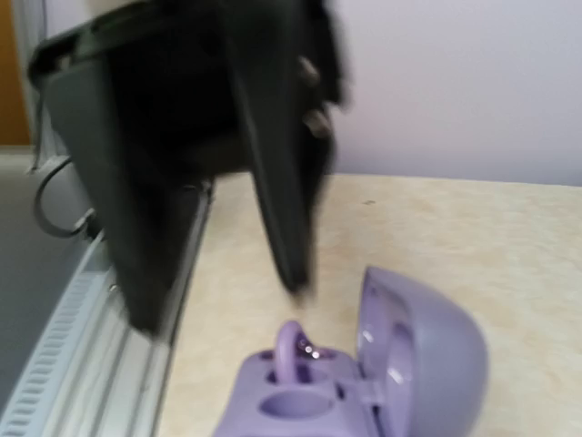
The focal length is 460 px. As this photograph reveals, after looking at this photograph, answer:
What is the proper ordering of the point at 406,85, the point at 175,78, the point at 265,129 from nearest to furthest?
the point at 265,129 → the point at 175,78 → the point at 406,85

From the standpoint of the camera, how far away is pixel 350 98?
71.9 centimetres

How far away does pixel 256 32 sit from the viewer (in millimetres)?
112

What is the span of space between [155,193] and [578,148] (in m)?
0.858

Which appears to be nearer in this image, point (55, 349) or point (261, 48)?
point (261, 48)

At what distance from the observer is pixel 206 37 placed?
0.417ft

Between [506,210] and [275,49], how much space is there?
64.6 centimetres

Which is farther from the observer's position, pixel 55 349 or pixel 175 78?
pixel 55 349

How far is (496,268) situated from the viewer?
540mm

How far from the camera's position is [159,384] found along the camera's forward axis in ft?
1.248

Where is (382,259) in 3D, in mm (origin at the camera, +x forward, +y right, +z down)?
(548, 115, 48)

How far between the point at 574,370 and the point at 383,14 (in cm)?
53.3

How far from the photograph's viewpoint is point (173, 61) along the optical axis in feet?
0.429

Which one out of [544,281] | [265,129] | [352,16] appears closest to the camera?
[265,129]

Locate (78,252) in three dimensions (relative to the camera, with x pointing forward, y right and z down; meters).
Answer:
(0.526, -0.249, 0.040)

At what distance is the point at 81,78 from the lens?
4.66 inches

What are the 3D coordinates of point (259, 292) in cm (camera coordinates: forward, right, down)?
(48.8, -2.8, 7.8)

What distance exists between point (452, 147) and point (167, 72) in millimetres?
713

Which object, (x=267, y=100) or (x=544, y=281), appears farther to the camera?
(x=544, y=281)

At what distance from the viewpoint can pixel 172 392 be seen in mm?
375

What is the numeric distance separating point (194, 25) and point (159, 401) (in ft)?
1.085

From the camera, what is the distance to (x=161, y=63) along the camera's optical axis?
131 mm

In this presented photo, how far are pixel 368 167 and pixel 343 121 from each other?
9.6 centimetres
